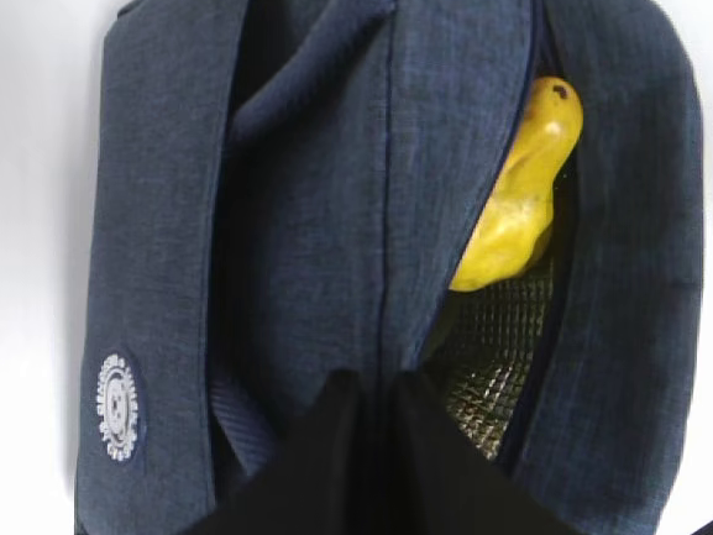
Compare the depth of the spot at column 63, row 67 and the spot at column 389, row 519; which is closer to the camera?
the spot at column 389, row 519

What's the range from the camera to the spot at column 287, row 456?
85 mm

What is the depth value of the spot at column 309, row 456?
85 mm

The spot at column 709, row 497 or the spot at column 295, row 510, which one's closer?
the spot at column 295, row 510

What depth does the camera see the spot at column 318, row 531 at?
66 mm

